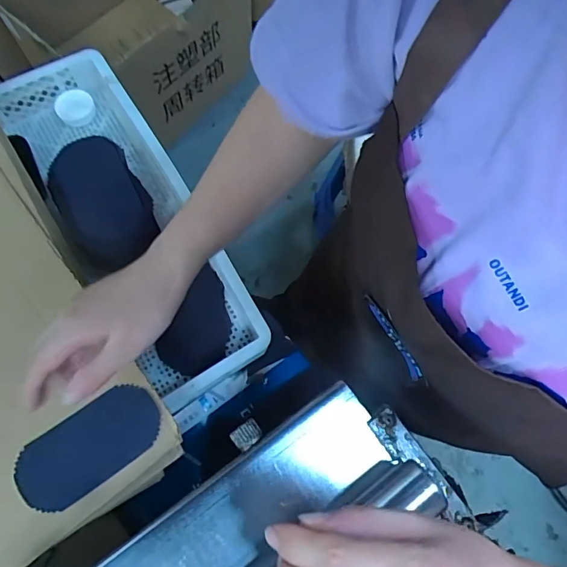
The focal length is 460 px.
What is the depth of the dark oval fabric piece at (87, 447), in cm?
42.1
